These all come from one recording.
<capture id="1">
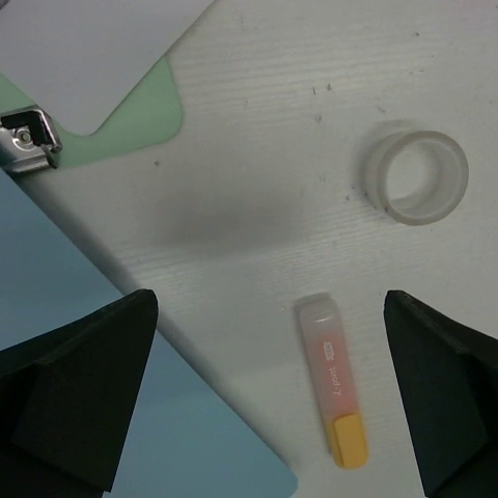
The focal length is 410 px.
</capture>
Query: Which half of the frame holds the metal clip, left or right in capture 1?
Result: left
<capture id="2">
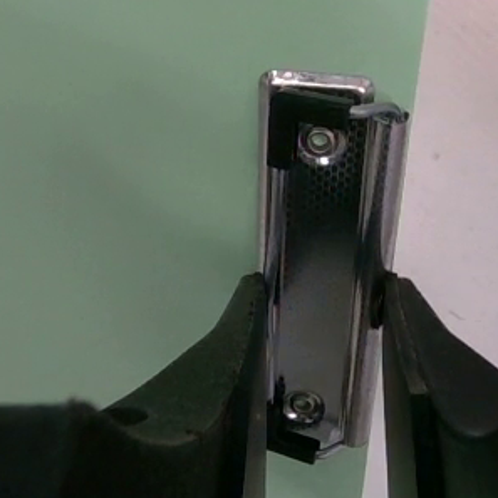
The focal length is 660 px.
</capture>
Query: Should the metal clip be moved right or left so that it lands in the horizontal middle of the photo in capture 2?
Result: left
